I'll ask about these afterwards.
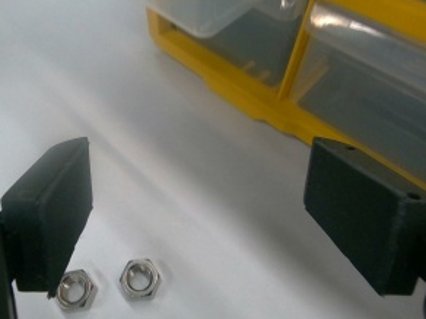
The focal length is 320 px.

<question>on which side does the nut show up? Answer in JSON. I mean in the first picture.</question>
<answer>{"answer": "left"}</answer>
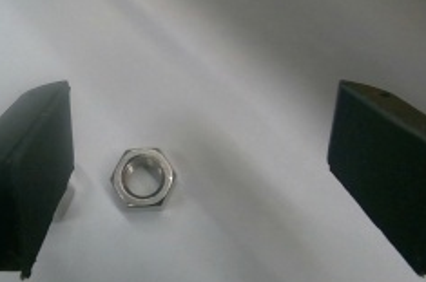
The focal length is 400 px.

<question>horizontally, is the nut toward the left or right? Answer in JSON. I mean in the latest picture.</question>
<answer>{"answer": "left"}</answer>
